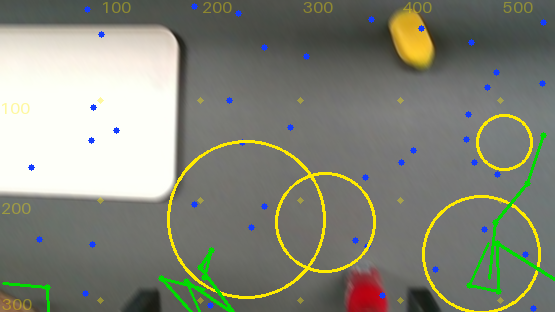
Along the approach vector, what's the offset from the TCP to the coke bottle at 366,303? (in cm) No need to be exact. I'd say 32 cm.
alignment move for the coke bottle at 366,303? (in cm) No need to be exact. About 8 cm to the right and 17 cm down.
